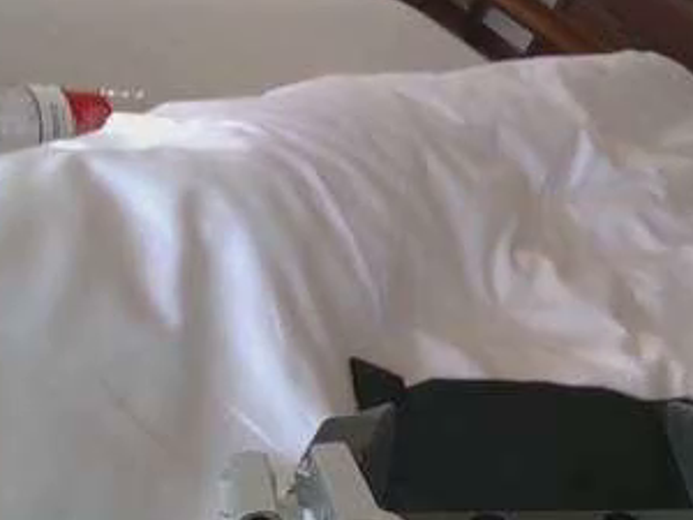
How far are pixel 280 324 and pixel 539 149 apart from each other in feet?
1.350

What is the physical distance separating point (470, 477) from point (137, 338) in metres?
0.151

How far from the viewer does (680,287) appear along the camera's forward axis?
0.713 m

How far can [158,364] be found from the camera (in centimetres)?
32.0

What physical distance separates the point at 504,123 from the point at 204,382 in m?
0.432

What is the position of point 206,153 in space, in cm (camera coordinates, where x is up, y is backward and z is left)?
(4.6, -40.7, 5.9)

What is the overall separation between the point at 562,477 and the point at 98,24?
2.520 ft

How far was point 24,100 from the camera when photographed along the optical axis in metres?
0.655

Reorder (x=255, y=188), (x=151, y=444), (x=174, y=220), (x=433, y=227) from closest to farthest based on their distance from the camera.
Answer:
(x=151, y=444) → (x=174, y=220) → (x=255, y=188) → (x=433, y=227)

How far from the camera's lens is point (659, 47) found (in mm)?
2980

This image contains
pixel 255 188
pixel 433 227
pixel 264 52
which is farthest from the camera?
pixel 264 52

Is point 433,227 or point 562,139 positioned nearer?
point 433,227

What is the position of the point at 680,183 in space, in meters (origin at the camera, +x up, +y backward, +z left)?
(0.081, -0.935, -0.357)

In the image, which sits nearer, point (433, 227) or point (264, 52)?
point (433, 227)

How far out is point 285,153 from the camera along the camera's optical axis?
43.5cm

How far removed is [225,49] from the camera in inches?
43.72

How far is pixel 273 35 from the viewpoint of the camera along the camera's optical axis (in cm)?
124.0

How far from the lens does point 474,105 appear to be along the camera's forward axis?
69.3 centimetres

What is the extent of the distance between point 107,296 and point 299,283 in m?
0.095

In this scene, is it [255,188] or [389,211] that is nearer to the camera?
[255,188]

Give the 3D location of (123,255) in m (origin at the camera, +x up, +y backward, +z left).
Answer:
(0.002, -0.338, 0.077)

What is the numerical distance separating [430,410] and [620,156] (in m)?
0.541

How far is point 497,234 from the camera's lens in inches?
23.10
